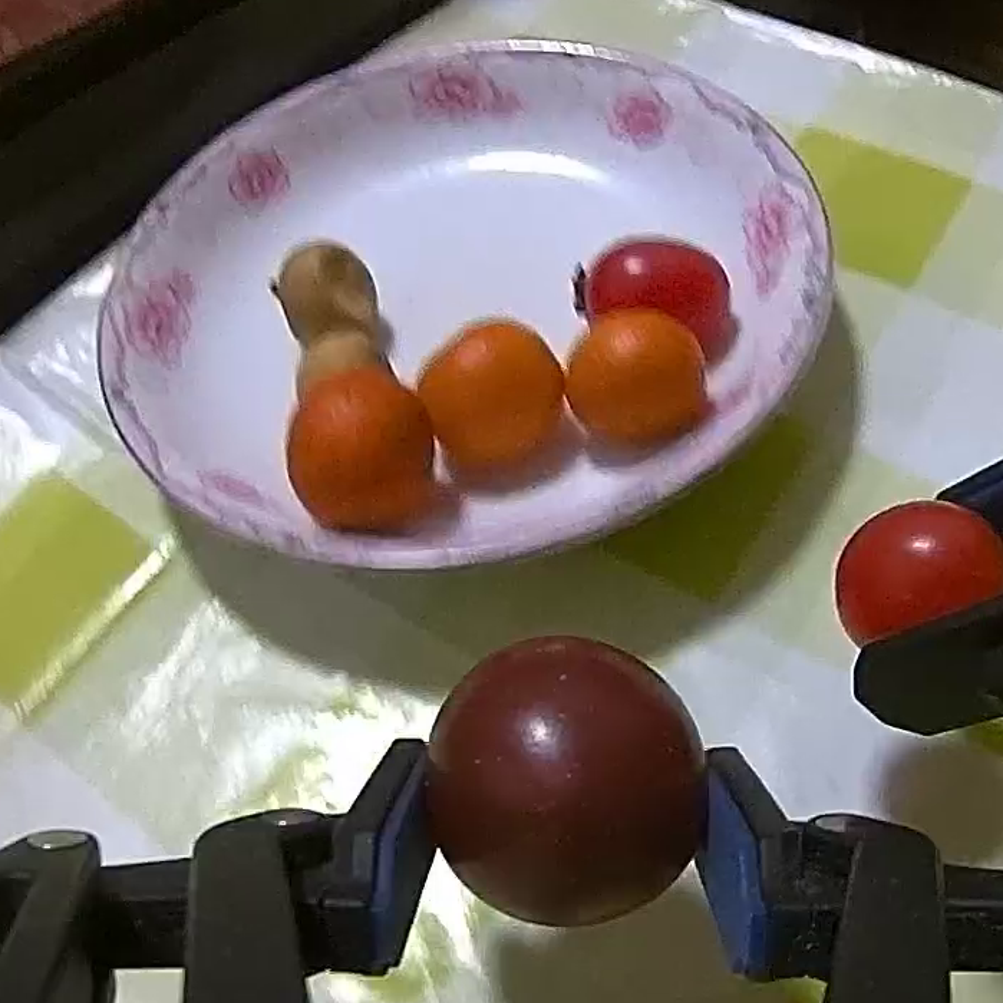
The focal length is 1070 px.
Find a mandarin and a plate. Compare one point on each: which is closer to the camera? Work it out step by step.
Mandarin: pixel (359, 446), depth ≈ 21.3 cm
Plate: pixel (487, 168), depth ≈ 30.5 cm
Compare the depths: 21.3 < 30.5
Answer: mandarin
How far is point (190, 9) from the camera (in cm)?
30.5
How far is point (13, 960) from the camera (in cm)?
7.0
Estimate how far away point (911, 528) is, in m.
0.161
